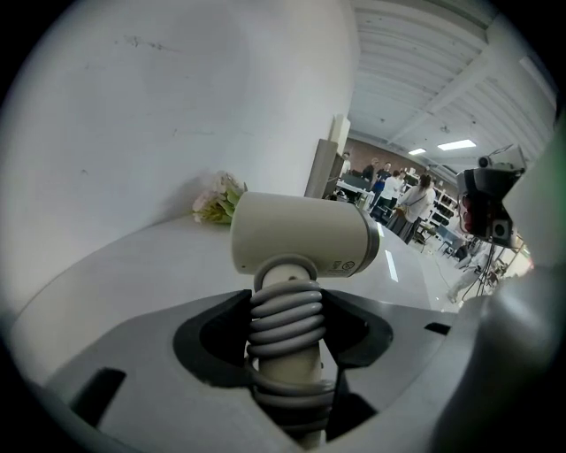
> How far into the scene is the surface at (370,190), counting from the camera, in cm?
Roughly 333.1 cm from the viewpoint.
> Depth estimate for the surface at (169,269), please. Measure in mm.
Looks like 131 mm.
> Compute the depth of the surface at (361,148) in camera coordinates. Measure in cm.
Looks like 499.8 cm.
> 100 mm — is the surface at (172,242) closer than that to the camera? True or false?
false
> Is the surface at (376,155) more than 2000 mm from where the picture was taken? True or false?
true
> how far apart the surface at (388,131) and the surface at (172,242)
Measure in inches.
234.7 in or so.
